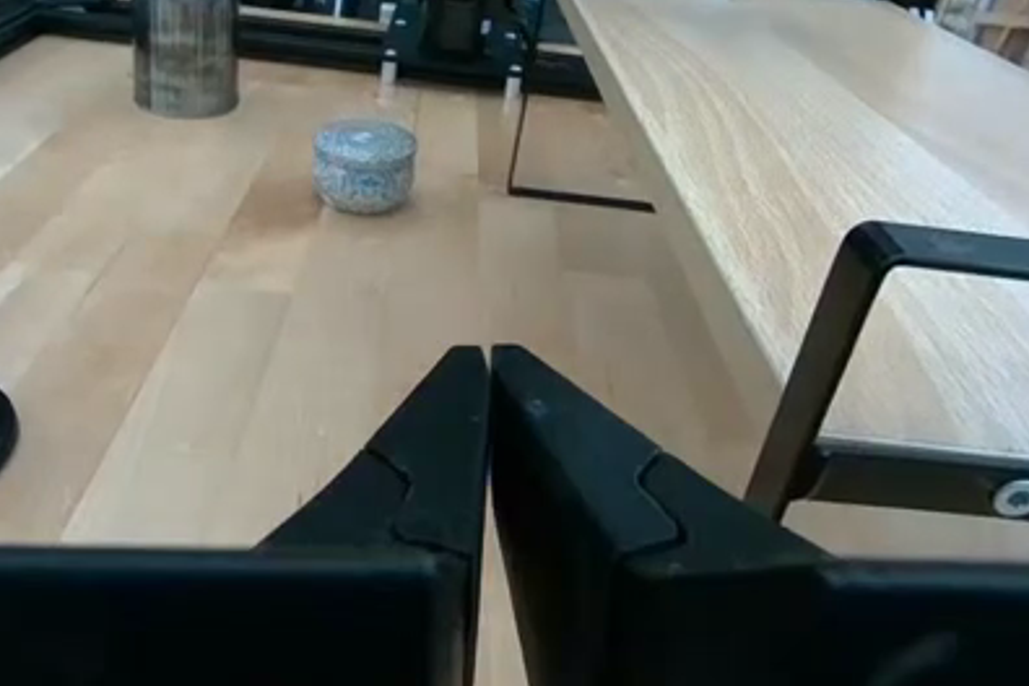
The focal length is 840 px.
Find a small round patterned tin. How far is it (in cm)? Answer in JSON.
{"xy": [362, 146], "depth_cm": 49.5}
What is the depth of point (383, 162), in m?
0.490
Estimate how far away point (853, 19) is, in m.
0.436
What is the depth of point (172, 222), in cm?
47.4
